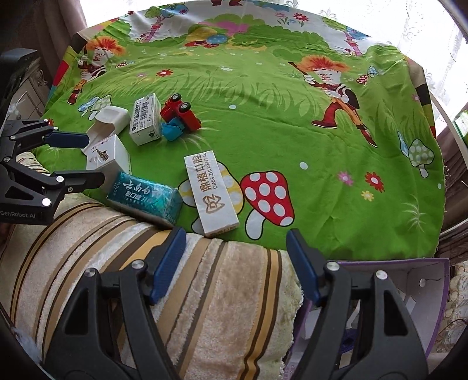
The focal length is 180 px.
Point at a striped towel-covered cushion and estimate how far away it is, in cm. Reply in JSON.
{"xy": [175, 292], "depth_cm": 7.9}
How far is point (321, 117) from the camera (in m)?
0.235
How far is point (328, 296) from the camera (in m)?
0.056
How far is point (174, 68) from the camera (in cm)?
30.4
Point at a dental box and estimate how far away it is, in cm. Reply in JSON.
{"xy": [210, 193], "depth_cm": 15.5}
